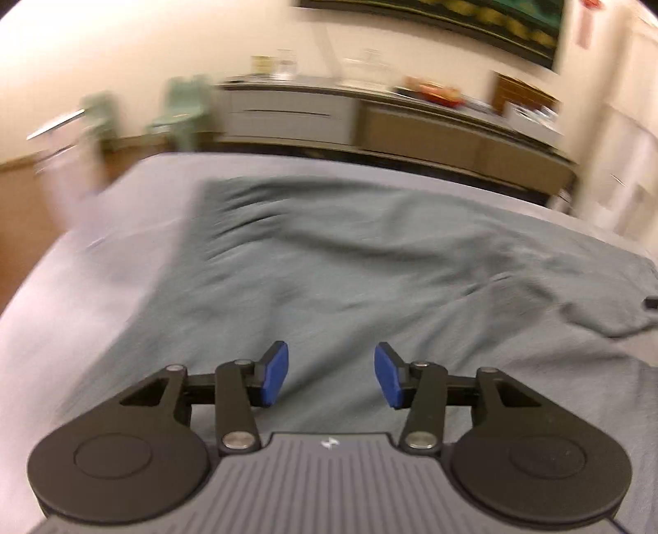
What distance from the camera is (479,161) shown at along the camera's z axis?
127.0cm

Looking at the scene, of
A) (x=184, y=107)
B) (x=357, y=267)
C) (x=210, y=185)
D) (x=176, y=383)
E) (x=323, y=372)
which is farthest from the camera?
(x=184, y=107)

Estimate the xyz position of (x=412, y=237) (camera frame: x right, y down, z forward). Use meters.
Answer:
(0.090, -0.049, 0.336)

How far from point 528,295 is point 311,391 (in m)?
0.230

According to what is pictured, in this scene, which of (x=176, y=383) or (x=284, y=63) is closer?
(x=176, y=383)

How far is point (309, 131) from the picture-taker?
1.310m

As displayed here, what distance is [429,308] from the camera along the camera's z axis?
10.17 inches

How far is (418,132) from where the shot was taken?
1227mm

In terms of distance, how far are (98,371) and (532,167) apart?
1.702 meters

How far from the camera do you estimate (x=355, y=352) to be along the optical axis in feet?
0.747

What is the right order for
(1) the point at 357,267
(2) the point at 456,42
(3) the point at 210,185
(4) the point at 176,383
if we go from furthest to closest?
(2) the point at 456,42 → (3) the point at 210,185 → (1) the point at 357,267 → (4) the point at 176,383

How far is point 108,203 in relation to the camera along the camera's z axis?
36.2cm

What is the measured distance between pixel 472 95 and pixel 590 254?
1.438m

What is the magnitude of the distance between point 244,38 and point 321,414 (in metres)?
1.841

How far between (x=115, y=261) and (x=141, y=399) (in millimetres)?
279

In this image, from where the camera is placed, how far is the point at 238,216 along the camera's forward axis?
1.031 feet

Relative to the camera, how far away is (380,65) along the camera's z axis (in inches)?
45.80

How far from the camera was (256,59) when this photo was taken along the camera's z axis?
4.264 ft

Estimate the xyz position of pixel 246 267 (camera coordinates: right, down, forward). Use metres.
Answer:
(-0.078, -0.013, 0.272)

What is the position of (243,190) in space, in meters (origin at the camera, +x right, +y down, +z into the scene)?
(-0.104, -0.106, 0.340)

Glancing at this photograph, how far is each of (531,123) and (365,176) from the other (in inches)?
47.87

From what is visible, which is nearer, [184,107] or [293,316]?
[293,316]

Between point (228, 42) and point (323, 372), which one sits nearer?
point (323, 372)
